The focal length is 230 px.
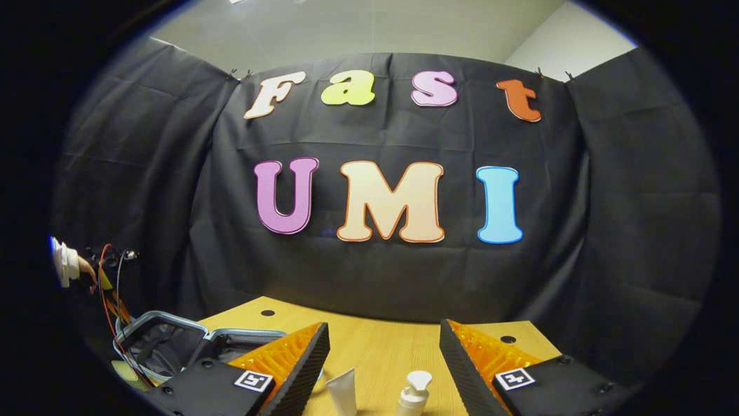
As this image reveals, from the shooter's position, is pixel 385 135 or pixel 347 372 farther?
pixel 385 135

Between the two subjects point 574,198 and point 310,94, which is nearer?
point 574,198

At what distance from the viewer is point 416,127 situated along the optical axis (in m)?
0.807

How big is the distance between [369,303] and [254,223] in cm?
57.6

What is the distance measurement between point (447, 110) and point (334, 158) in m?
0.504

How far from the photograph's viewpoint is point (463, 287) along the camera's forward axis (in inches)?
26.35

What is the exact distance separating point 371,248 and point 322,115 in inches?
25.45

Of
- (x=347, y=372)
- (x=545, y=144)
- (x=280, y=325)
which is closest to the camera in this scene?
(x=347, y=372)

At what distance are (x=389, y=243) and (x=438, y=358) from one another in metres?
0.447

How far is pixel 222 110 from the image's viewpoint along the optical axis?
93.7 cm

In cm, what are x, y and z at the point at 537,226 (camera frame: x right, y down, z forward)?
(60.6, 6.1, 64.6)

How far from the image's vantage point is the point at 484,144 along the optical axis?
745mm

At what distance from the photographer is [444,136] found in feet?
2.563

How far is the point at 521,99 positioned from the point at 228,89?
1.556m

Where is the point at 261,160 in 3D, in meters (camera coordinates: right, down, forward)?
(-0.463, -0.237, 0.862)

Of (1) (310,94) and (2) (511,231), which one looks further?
(1) (310,94)

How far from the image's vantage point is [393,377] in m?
0.398

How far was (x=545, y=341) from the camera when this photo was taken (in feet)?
1.400

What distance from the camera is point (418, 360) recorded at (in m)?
0.469

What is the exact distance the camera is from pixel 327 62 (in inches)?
37.03

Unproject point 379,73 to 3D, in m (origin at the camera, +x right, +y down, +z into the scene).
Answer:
(0.031, -0.725, 0.883)

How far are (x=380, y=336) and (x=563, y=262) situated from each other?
0.771 m

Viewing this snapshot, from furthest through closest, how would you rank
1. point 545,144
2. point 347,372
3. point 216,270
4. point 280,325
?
point 216,270, point 545,144, point 280,325, point 347,372
